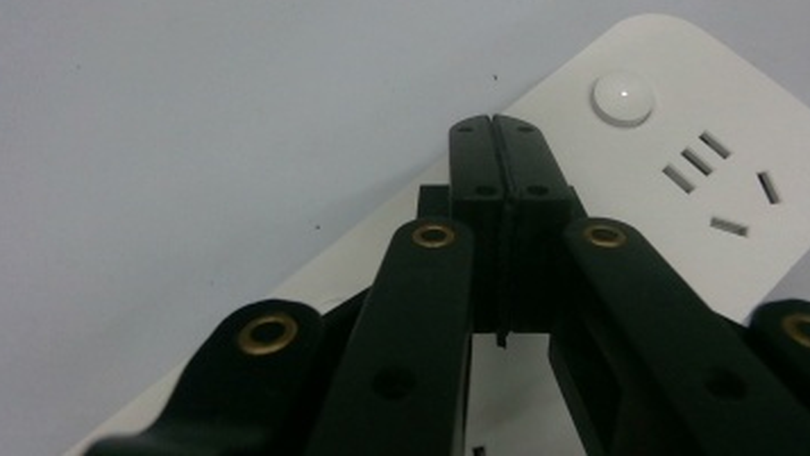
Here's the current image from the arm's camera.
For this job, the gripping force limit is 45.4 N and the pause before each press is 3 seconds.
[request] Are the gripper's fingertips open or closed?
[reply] The fingertips are closed, pressed together.
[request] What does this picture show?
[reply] It shows a black gripper held over a white power strip on a pale, plain surface.
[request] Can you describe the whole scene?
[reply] A black robotic gripper with brass-coloured rings at its joints reaches in from the bottom of the view. Beneath it, a white power strip lies diagonally on a plain pale surface, with a round white button and several empty socket slots at its upper right end.
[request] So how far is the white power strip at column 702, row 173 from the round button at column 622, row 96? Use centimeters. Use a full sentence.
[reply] The white power strip at column 702, row 173 and the round button at column 622, row 96 sit about 2.5 cm from each other.
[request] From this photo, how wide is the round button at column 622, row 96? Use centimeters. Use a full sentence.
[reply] The real-world width of the round button at column 622, row 96 is close to 1.4 cm.
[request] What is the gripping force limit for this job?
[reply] 45.4 N
